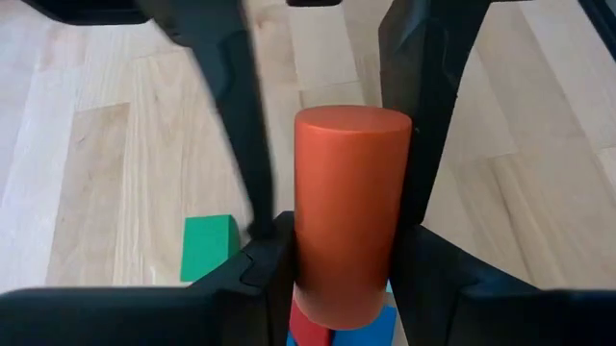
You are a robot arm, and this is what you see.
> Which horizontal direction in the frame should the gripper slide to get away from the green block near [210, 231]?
Right.
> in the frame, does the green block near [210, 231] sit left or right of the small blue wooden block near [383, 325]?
Left.
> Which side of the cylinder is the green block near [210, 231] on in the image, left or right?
Left.
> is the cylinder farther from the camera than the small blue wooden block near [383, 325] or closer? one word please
Closer.
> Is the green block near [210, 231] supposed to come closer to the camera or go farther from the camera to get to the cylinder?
Closer.
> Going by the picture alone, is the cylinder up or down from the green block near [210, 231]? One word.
Up.
